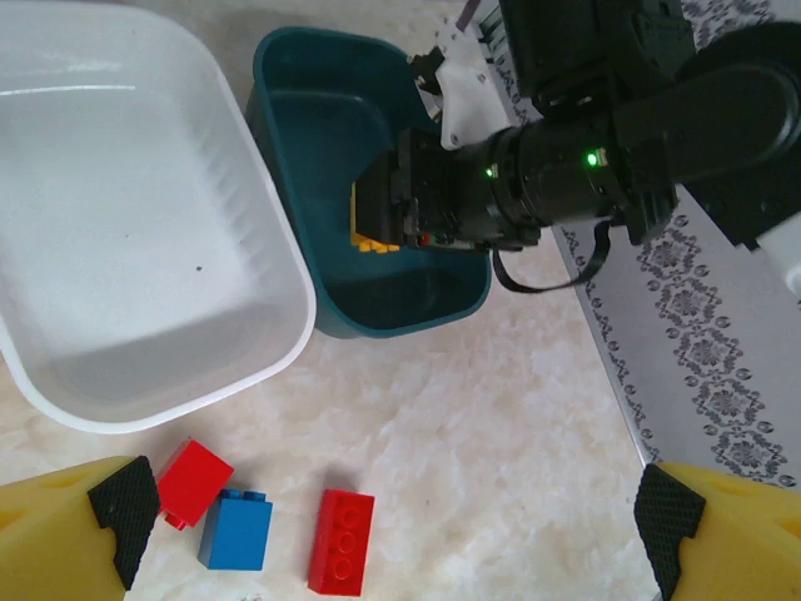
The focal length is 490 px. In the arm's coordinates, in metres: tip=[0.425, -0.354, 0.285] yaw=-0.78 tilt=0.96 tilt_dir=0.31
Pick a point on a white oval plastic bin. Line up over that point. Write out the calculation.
White oval plastic bin: pixel (269, 244)
Spot straight below the gripper: (167, 483)
Offset right in the picture ≈ 0.037 m
Offset up in the picture ≈ 0.152 m
Picture right, in the arm's axes = (cos(yaw), sin(yaw)) = (cos(-0.78), sin(-0.78)) = (0.711, -0.703)
Picture up, in the arm's axes = (-sin(yaw), cos(yaw)) = (0.703, 0.711)
Move = offset right * picture right + offset up * picture up = 0.037 * (0.711, -0.703) + 0.152 * (0.703, 0.711) = (0.133, 0.082) m
New position = tip + move = (0.425, -0.354) + (0.133, 0.082) = (0.558, -0.272) m
Length of the move = sqrt(0.133^2 + 0.082^2) = 0.156 m
Lined up to begin with (within 0.02 m)? 0.156 >= 0.02, so no
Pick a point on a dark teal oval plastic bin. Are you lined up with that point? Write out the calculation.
Dark teal oval plastic bin: pixel (314, 139)
Spot straight below the gripper: (167, 483)
Offset right in the picture ≈ 0.079 m
Offset up in the picture ≈ 0.282 m
Picture right, in the arm's axes = (cos(yaw), sin(yaw)) = (cos(-0.78), sin(-0.78)) = (0.711, -0.703)
Picture up, in the arm's axes = (-sin(yaw), cos(yaw)) = (0.703, 0.711)
Move = offset right * picture right + offset up * picture up = 0.079 * (0.711, -0.703) + 0.282 * (0.703, 0.711) = (0.254, 0.145) m
New position = tip + move = (0.425, -0.354) + (0.254, 0.145) = (0.679, -0.209) m
Length of the move = sqrt(0.254^2 + 0.145^2) = 0.292 m
Lined up (within 0.02 m)? 0.292 >= 0.02, so no
